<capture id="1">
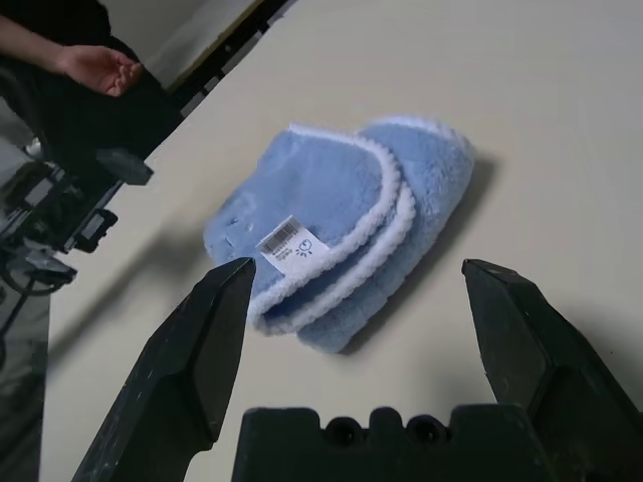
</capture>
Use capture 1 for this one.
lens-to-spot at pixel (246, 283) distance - 11.9 centimeters.
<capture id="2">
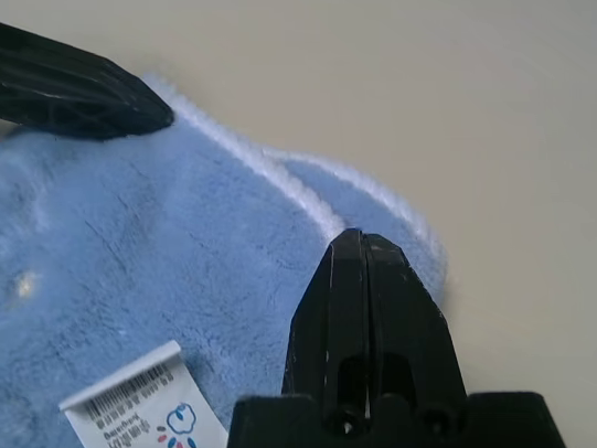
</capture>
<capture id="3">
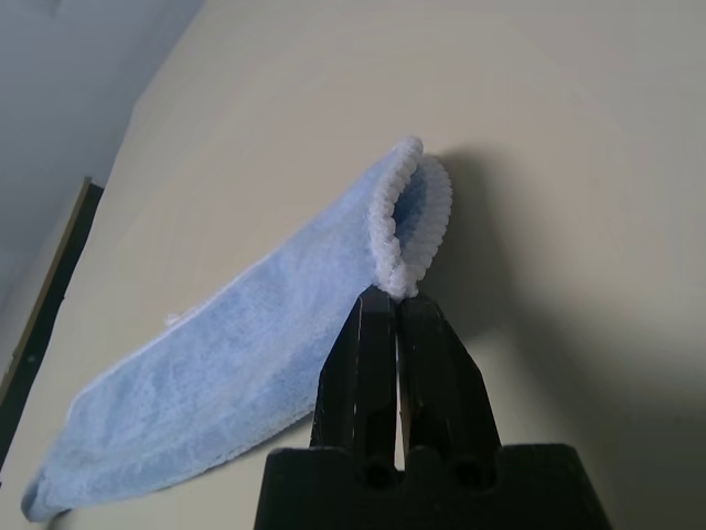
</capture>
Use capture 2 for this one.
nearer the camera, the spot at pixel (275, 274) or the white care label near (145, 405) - The white care label near (145, 405).
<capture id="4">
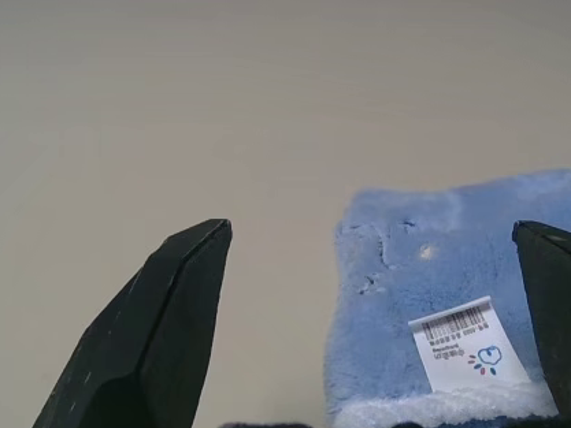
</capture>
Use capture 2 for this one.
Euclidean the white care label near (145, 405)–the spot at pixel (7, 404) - 4.2 centimeters.
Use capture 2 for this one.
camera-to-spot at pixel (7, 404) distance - 13.6 centimeters.
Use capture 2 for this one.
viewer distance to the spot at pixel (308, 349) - 8.2 centimeters.
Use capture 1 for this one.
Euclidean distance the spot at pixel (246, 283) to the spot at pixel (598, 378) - 8.7 centimeters.
